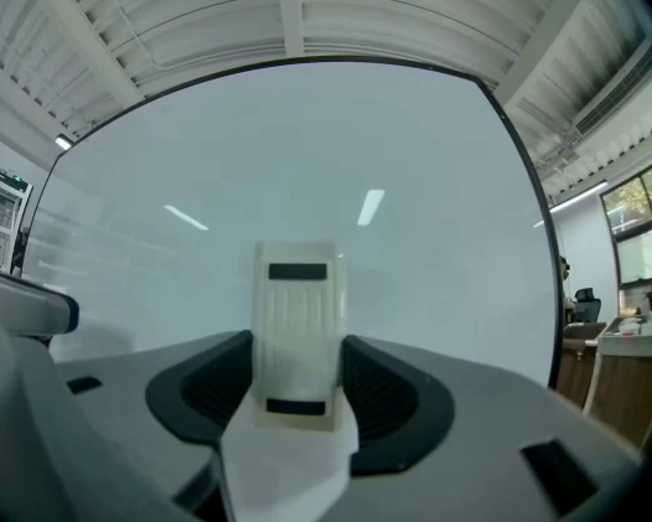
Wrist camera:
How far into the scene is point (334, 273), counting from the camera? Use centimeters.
10.0 centimeters

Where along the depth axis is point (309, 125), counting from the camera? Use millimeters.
171 millimeters

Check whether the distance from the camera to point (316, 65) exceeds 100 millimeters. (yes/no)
yes

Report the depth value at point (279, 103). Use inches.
6.9 inches

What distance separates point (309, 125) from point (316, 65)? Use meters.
0.142 meters

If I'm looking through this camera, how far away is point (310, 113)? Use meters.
0.173 meters

